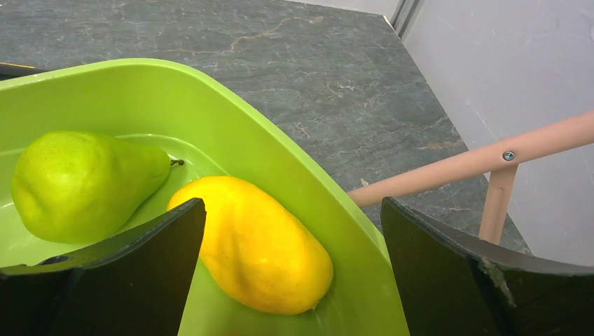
Prompt: Which is farther out, the spot at pixel (469,45) or the spot at pixel (377,262)? Tell me briefly.
Response: The spot at pixel (469,45), it's more distant.

Prompt: Estimate depth: the spot at pixel (278,59). Tell me briefly.
Response: That's 39.1 cm.

Prompt: For this image, is the spot at pixel (160,145) less than 50 cm away from the camera?
Response: yes

Prompt: Camera distance of the spot at pixel (37,175)? Tell me briefly.
Response: It's 16.2 cm away.

Prompt: The spot at pixel (278,59) from the spot at pixel (377,262), distance? Tell me briefly.
Response: 30.5 cm

Prompt: Which one is deeper in the image, the spot at pixel (521,75) or the spot at pixel (265,287)? Tell me briefly.
Response: I'd go with the spot at pixel (521,75).

